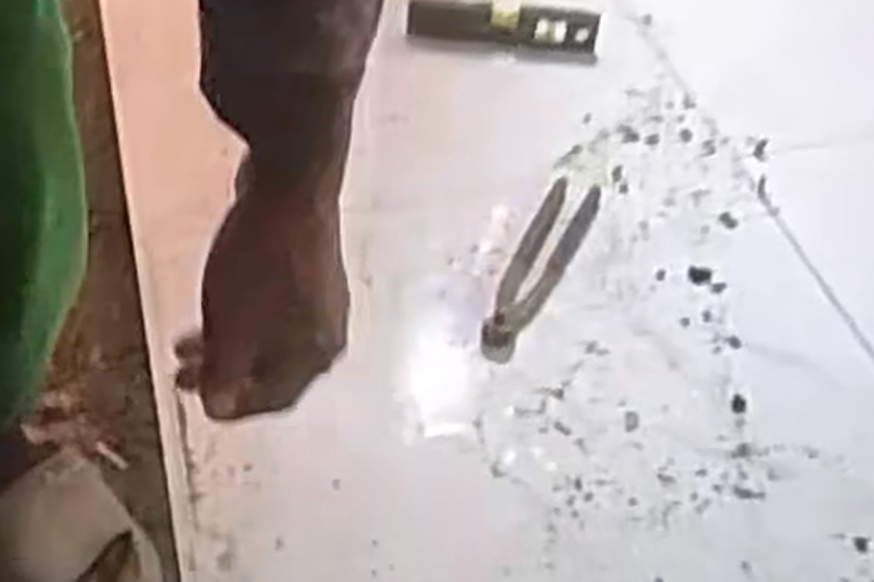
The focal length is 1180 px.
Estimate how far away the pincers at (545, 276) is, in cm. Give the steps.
Opposite edges: (592, 184), (492, 361)
True span ≈ 18.4 cm
Span in pixels = √((592 − 492)² + (361 − 184)²) = 203 px
Distance from the camera = focal length × true span / span in pixels = 1180 × 18.4 / 203 = 107.0 cm
